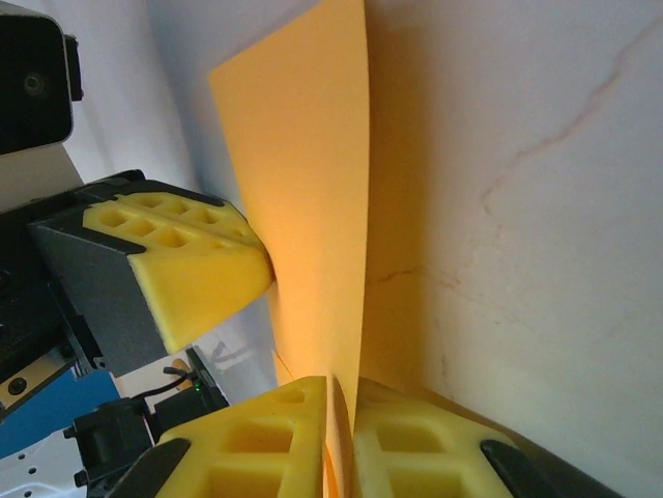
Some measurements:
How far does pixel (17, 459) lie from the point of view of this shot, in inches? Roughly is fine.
15

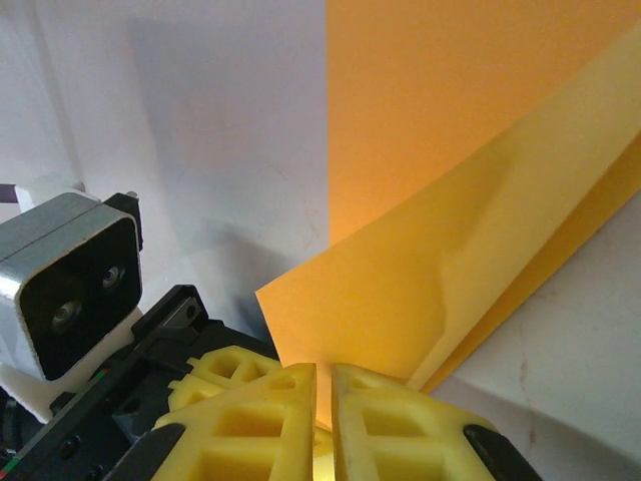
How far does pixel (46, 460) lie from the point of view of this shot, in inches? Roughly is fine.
5

